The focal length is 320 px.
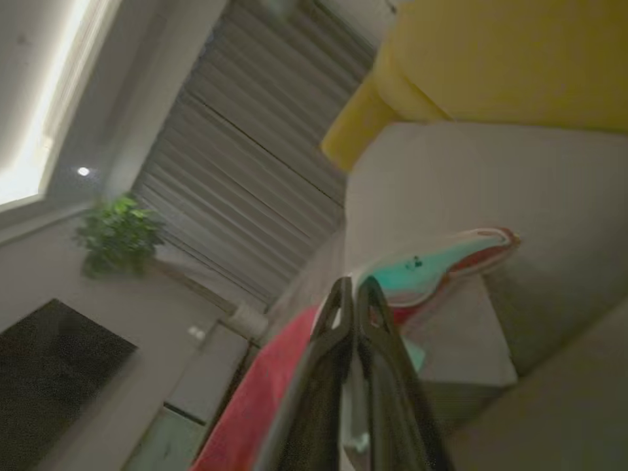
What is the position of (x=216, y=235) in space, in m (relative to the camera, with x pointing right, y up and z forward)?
(-1.102, -0.012, 3.839)

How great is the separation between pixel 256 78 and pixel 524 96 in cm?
313.3

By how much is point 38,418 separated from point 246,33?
3.31 m

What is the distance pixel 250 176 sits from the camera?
3.58 metres

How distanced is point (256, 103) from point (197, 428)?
284.2 cm

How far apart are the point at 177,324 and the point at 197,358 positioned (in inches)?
24.44

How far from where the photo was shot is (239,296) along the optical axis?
380.7 cm

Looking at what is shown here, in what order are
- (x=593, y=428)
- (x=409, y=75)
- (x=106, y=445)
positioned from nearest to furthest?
(x=593, y=428), (x=409, y=75), (x=106, y=445)

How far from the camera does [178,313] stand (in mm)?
3141

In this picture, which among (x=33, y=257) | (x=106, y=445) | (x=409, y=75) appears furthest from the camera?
(x=33, y=257)

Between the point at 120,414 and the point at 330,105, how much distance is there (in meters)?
3.08

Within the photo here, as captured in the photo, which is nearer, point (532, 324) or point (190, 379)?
point (532, 324)

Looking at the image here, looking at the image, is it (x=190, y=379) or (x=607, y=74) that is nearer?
(x=607, y=74)

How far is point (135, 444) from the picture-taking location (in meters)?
1.84

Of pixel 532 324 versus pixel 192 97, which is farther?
pixel 192 97

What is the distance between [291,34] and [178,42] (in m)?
0.99

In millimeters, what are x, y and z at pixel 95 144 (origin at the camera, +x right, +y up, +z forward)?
(-1959, 815, 3171)

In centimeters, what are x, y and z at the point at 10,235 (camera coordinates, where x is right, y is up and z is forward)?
(-236.8, -0.2, 271.9)

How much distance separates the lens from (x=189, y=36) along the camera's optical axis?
120.44 inches

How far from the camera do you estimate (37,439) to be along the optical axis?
5.928 ft

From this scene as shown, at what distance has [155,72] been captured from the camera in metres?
3.18

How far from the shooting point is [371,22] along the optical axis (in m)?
2.26

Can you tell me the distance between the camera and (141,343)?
270.5cm
